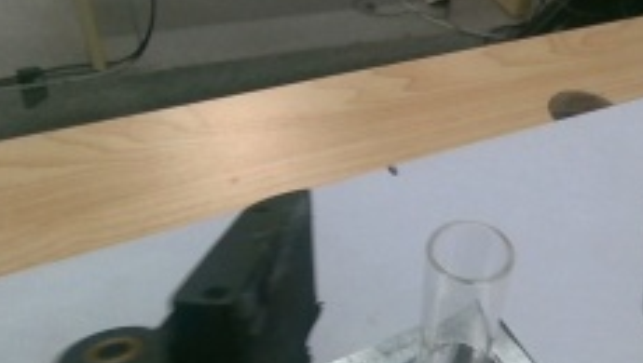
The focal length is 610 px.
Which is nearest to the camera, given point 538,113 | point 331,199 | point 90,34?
point 331,199

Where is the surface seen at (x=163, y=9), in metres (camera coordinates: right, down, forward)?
(-0.408, -0.453, 1.738)

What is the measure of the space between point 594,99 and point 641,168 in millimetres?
91

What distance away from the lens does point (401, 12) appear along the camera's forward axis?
1786 mm

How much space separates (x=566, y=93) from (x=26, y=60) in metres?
1.458

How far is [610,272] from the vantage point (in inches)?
9.42

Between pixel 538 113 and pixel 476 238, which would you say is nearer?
pixel 476 238

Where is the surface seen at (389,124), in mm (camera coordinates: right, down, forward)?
(39, -31, 338)

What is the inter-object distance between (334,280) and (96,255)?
0.089 m

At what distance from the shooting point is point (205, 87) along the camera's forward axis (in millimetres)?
1493

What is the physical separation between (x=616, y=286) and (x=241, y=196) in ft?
0.566

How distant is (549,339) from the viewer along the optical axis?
21.5 cm

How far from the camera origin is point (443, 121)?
1.124 feet

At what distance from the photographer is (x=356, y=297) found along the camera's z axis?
228mm

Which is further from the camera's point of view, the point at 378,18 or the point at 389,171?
the point at 378,18

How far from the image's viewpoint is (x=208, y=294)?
0.242 feet

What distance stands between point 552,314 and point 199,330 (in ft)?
0.611

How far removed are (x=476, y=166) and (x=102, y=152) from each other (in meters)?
0.180

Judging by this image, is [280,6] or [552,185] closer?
[552,185]

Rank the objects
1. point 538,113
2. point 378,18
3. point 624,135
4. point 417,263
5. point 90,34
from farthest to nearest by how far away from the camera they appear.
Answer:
point 378,18 > point 90,34 > point 538,113 > point 624,135 > point 417,263

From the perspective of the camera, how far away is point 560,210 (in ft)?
0.870

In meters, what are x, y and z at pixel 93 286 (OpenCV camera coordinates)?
(-0.080, 0.038, 0.231)

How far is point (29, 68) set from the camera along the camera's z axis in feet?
5.003
